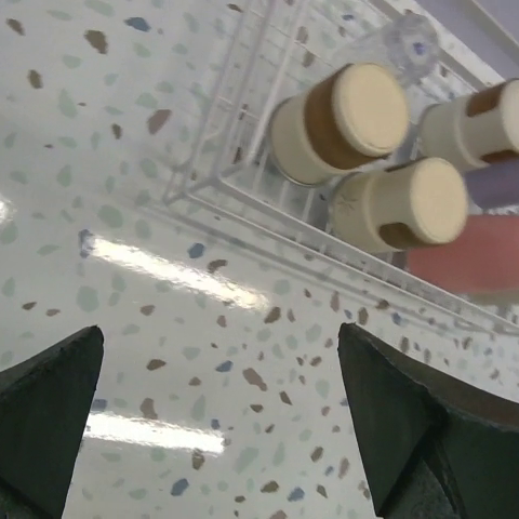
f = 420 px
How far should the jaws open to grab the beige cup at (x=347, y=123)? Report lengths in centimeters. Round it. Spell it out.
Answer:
Six centimetres
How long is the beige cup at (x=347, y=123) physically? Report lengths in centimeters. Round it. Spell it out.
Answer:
Eleven centimetres
